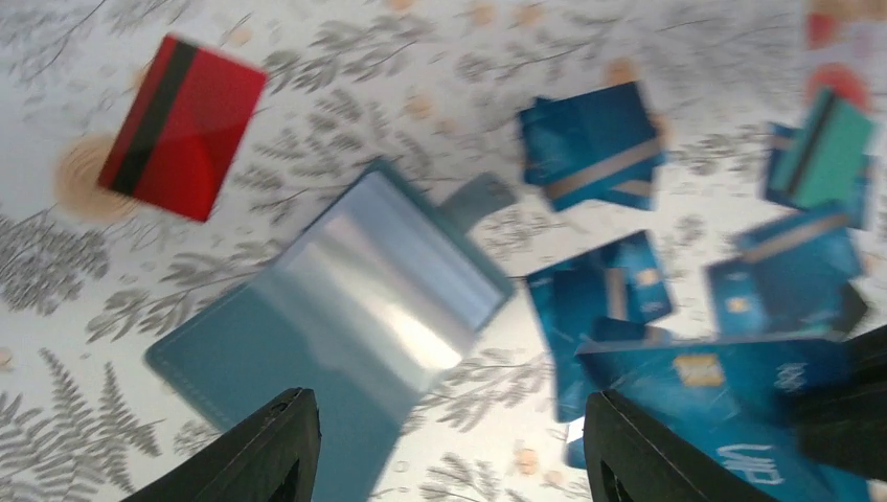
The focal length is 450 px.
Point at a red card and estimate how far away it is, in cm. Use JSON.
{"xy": [174, 151], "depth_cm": 22.4}
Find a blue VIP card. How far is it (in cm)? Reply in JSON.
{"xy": [592, 154], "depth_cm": 26.6}
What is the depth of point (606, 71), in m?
0.27
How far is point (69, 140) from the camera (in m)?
0.21
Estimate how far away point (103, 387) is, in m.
0.21
